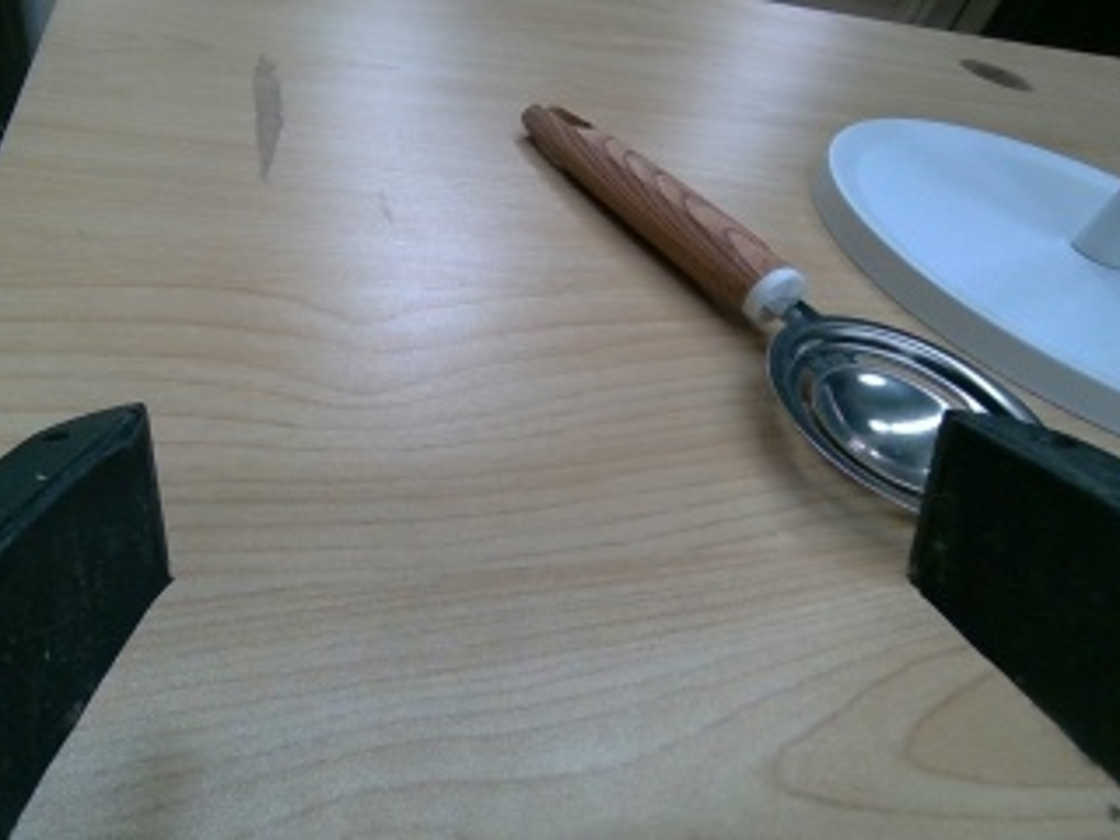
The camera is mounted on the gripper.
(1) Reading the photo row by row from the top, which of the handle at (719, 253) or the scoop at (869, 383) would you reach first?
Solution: The handle
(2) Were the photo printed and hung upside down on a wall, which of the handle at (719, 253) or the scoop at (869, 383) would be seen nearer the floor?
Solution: The handle
